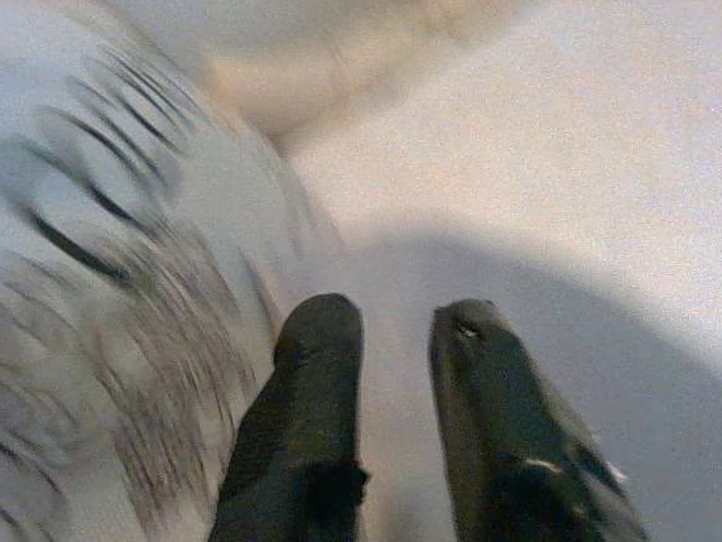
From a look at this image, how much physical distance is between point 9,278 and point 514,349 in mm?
122

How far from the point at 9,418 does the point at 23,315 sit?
2.8 cm

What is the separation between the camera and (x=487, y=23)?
0.872 metres

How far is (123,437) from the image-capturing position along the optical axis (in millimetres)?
123

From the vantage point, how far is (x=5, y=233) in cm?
13.7

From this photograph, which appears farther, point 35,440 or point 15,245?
point 15,245

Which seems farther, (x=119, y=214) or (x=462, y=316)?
(x=119, y=214)

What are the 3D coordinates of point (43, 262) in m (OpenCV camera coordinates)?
(-0.087, -0.002, 0.138)

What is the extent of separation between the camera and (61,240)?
0.487 ft

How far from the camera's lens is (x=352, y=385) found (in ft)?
0.241

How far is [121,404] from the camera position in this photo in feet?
0.415

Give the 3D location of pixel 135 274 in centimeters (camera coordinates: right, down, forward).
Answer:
(-7.1, 0.1, 16.1)

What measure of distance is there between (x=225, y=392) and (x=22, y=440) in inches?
2.36

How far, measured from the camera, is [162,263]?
0.575ft

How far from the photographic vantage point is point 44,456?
4.24 inches

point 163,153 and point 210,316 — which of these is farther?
point 163,153

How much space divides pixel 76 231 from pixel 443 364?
0.126 m

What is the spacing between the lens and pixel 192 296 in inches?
6.96

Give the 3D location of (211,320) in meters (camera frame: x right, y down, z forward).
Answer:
(-0.052, 0.017, 0.176)

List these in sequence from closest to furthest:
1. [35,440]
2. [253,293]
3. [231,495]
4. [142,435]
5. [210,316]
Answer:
[231,495] < [35,440] < [142,435] < [210,316] < [253,293]

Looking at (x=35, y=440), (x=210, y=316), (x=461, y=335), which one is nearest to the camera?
(x=461, y=335)

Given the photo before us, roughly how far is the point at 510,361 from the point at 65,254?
129mm

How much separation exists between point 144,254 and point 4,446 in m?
0.082
